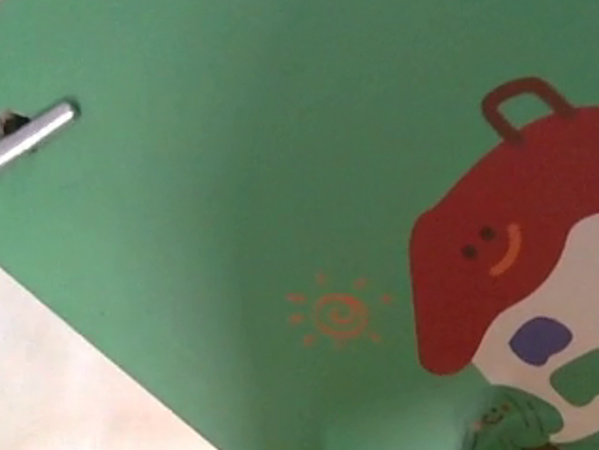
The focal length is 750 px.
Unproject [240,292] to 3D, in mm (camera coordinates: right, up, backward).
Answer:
(-7, -8, -92)

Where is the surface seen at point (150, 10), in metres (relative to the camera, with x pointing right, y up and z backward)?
(-0.016, 0.023, -0.084)

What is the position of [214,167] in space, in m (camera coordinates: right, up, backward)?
(-0.010, 0.007, -0.088)

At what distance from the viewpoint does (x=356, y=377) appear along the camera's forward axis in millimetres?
91

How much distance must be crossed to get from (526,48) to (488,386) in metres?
0.039

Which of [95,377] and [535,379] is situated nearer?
[535,379]

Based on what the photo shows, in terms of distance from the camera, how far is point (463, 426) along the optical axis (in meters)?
0.089

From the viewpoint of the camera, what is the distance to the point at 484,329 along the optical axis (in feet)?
0.276

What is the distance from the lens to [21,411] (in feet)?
0.406

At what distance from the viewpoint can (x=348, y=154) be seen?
83 millimetres

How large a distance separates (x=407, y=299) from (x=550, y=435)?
2.4 cm

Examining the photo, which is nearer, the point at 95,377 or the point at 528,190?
the point at 528,190

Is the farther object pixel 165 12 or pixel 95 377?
pixel 95 377

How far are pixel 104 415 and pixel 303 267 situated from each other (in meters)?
0.049

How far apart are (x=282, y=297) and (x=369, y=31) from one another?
3.3cm

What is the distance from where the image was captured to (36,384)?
4.76 inches

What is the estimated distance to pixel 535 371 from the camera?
0.275 ft

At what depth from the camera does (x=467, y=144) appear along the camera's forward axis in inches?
3.08

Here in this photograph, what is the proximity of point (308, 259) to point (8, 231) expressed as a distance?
0.129ft

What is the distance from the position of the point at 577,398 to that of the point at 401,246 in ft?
0.090

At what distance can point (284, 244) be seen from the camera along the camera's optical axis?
88 millimetres
